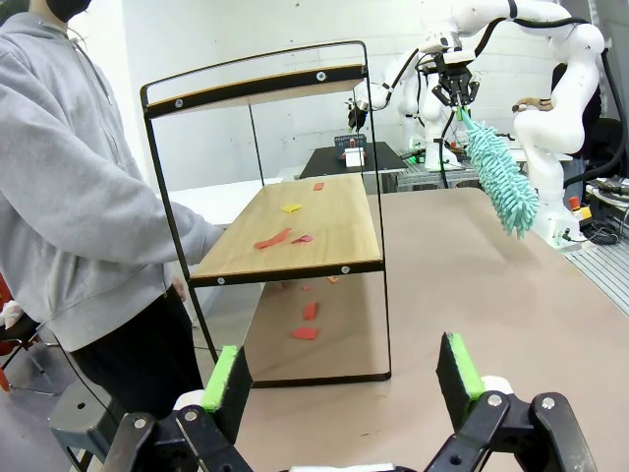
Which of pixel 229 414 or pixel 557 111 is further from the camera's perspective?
pixel 557 111

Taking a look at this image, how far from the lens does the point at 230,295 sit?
246.7 centimetres

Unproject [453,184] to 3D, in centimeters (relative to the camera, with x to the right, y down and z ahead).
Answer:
(81.0, -33.5, 196.2)

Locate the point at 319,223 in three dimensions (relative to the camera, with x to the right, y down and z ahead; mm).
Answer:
(6, -23, 453)

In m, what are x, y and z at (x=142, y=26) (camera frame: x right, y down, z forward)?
(-1.045, -1.309, 1.705)

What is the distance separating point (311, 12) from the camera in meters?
3.029

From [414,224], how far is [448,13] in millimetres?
567

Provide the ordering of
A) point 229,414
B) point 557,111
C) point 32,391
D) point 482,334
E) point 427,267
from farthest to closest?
point 32,391
point 557,111
point 427,267
point 482,334
point 229,414

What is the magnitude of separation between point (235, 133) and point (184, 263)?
3.301 meters

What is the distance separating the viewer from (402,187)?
202.0 cm

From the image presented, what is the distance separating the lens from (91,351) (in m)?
0.500

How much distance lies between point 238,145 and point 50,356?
2.589 metres

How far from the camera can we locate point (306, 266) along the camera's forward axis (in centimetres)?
34.6

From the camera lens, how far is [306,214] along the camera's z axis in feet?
1.624

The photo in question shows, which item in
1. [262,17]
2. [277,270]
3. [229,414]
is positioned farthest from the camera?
[262,17]

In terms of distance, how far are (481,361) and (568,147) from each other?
716 mm

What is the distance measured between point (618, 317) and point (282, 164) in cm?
341.5

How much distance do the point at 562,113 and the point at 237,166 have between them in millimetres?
3147

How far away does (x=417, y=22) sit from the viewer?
9.952 ft

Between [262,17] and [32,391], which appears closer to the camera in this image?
[32,391]

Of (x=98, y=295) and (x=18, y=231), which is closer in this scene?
(x=18, y=231)

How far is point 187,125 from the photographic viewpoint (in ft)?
7.827

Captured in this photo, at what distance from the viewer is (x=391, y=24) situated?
3.060 metres
